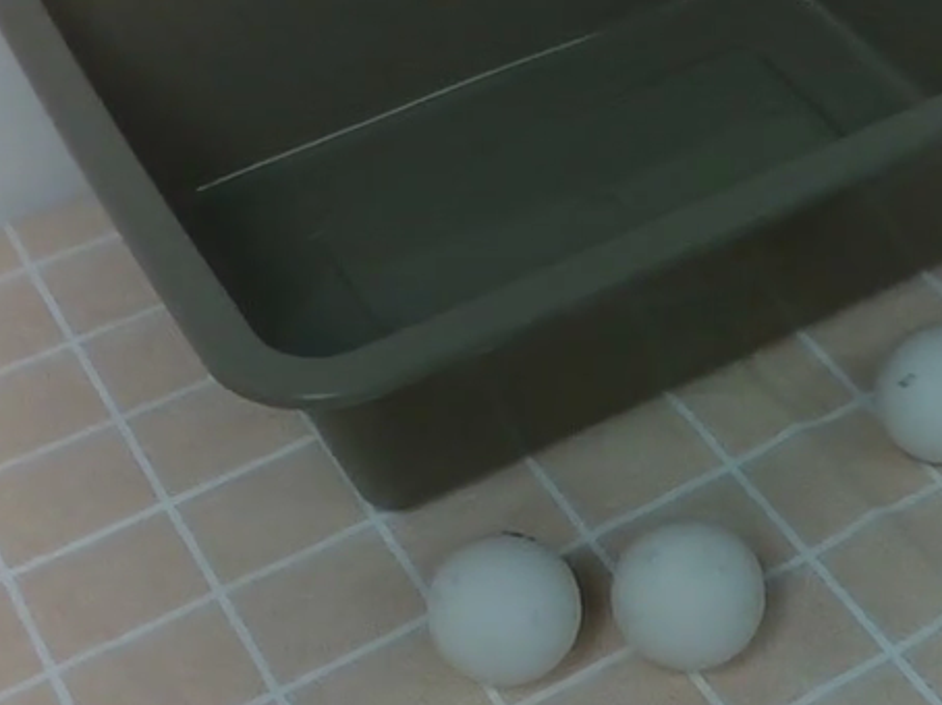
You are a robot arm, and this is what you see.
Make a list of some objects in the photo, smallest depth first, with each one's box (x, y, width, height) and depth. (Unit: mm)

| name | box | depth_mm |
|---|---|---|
| white ball | [427, 533, 156, 153] | 470 |
| white ball | [612, 523, 154, 149] | 471 |

